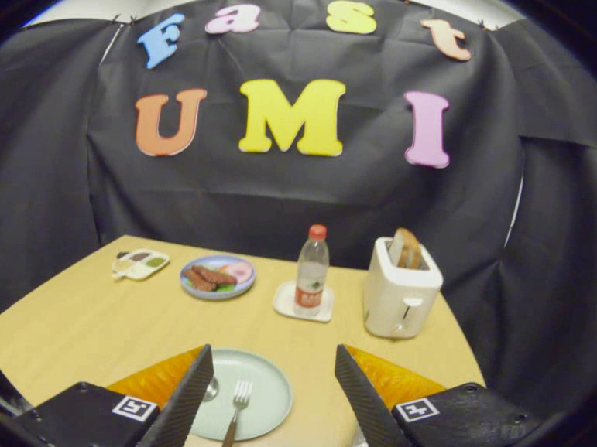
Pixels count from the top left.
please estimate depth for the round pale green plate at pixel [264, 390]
About 30.0 cm
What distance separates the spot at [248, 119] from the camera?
About 73.1 cm
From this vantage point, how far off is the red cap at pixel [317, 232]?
About 44.9 cm
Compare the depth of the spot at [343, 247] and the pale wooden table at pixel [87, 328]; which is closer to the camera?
The pale wooden table at pixel [87, 328]
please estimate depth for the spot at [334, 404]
About 28.4 cm
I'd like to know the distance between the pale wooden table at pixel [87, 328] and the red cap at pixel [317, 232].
About 55.1 cm
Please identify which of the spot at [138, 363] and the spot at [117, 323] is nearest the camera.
The spot at [138, 363]
